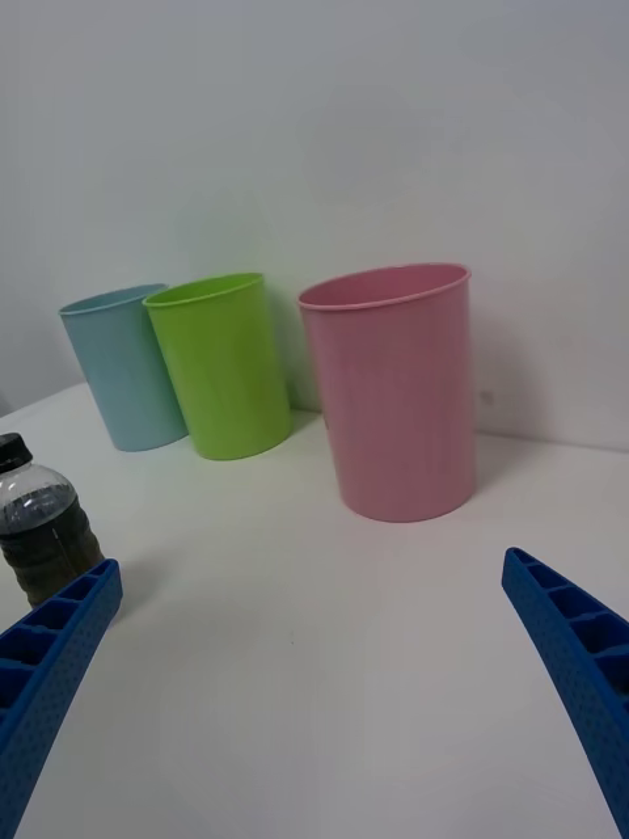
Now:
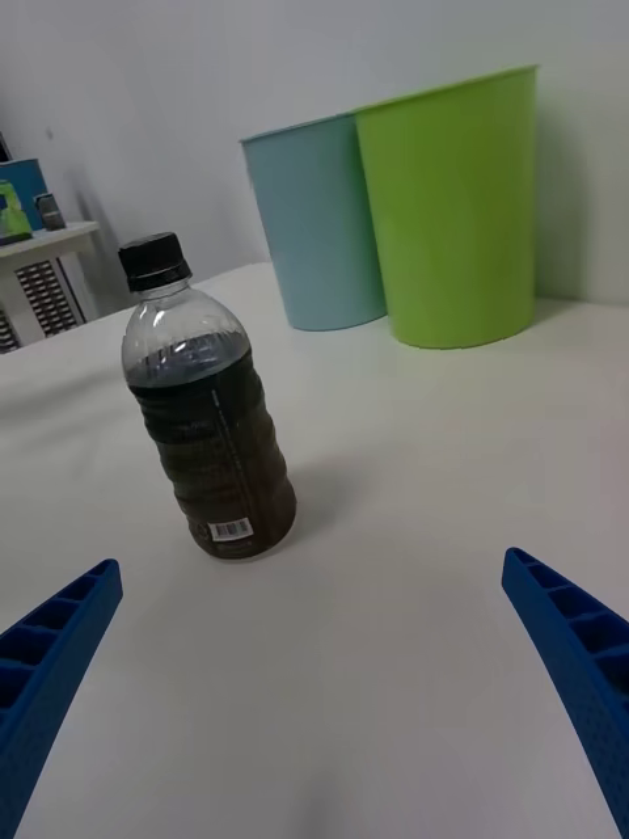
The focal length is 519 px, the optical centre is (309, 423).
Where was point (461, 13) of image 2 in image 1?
[216, 227]
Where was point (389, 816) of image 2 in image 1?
[177, 753]
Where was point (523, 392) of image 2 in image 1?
[277, 488]
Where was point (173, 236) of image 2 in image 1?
[17, 437]
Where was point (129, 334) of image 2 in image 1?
out of view
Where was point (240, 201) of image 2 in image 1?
[60, 331]
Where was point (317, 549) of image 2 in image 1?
[136, 621]
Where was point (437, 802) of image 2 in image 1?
[202, 739]
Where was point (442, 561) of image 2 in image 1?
[215, 612]
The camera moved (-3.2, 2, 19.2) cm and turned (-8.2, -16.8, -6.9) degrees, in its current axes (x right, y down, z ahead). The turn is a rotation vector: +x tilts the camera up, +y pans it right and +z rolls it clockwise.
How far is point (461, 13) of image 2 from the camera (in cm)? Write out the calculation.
In image 1: (216, 227)
Lens distortion: too large to triangulate
Depth by eye ~ 51.0 cm
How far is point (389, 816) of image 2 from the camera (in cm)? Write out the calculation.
In image 1: (177, 753)
Lens distortion: too large to triangulate
Depth by eye ~ 17.8 cm
